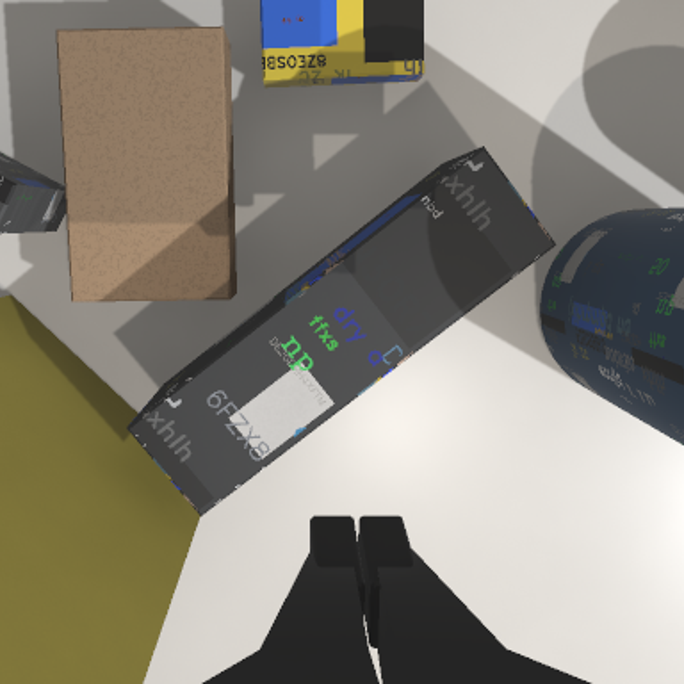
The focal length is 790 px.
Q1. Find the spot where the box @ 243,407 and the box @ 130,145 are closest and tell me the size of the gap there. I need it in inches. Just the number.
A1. 0.4

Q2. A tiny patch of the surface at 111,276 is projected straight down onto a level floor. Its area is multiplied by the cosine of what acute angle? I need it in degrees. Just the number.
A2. 0

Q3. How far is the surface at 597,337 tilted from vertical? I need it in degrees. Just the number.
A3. 0

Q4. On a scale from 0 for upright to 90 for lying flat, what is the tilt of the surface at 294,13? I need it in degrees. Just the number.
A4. 90

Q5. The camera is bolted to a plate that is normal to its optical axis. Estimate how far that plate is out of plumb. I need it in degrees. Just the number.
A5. 81

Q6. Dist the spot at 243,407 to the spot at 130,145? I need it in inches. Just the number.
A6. 3.6

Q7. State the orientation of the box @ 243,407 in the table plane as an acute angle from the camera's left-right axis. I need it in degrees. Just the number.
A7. 38

